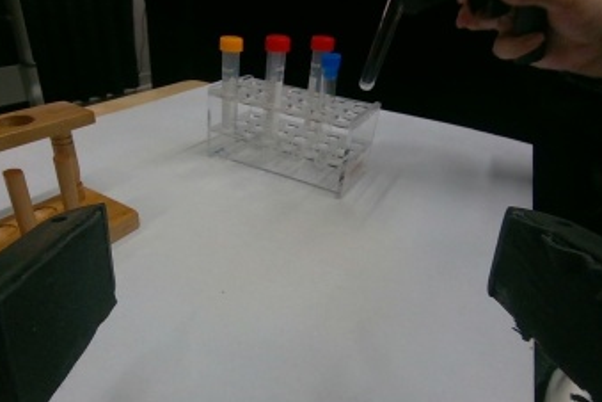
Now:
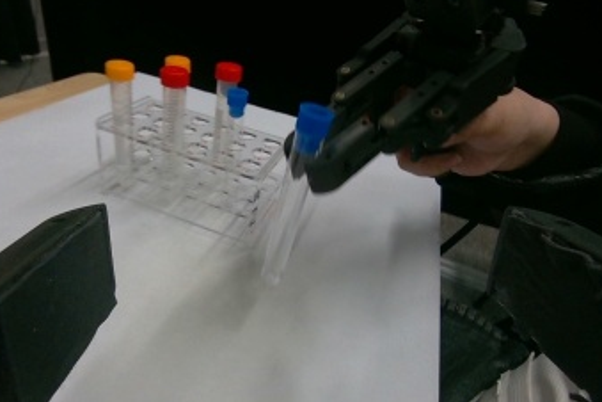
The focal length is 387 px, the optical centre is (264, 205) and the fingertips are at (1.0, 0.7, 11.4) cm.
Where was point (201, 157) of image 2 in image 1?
[297, 112]
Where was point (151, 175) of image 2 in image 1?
[252, 137]
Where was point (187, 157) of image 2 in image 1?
[285, 113]
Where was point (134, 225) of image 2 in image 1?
[235, 182]
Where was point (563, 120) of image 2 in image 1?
out of view
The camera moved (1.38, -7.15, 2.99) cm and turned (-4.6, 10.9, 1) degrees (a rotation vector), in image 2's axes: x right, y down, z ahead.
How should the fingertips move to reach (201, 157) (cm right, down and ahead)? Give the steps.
In image 1: (297, 112)
Lens distortion: small
Without the rotation = (297, 112) rotated by (4.6, -10.9, -1) degrees = (221, 78)
Parallax in y = 78 - 157 = -79 px
Pixels from centre = 78 - 205 = -127 px
Depth = (focal length · move down - pixels from centre · move ahead) / parallax = (387 · (-7.15) - (-127) · 2.99) / (-79) = (-2767.05 - (-379.73)) / (-79) = -2387.32 / (-79) = 30.2 cm
Right of the camera = (x - centre x) · depth / focal length = (201 - 264) · 30.2 / 387 = -4.9 cm
Down from the camera = (y - centre y) · depth / focal length = (157 - 205) · 30.2 / 387 = -3.7 cm
Offset = (right, down, depth) - fingertips = (-4.9, -3.7, 30.2) - (1.0, 0.7, 11.4) = (-5.9, -4.4, 18.8) cm
Would the fingertips close on that exact spot? no
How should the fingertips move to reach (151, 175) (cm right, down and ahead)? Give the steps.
In image 1: (252, 137)
Lens distortion: small
Without the rotation = (252, 137) rotated by (4.6, -10.9, -1) degrees = (174, 103)
Parallax in y = 103 - 175 = -72 px
Pixels from centre = 103 - 205 = -102 px
Depth = (focal length · move down - pixels from centre · move ahead) / parallax = (387 · (-7.15) - (-102) · 2.99) / (-72) = (-2767.05 - (-304.98)) / (-72) = -2462.07 / (-72) = 34.2 cm
Right of the camera = (x - centre x) · depth / focal length = (151 - 264) · 34.2 / 387 = -10.0 cm
Down from the camera = (y - centre y) · depth / focal length = (175 - 205) · 34.2 / 387 = -2.7 cm
Offset = (right, down, depth) - fingertips = (-10.0, -2.7, 34.2) - (1.0, 0.7, 11.4) = (-11.0, -3.4, 22.8) cm
Would the fingertips close on that exact spot? no
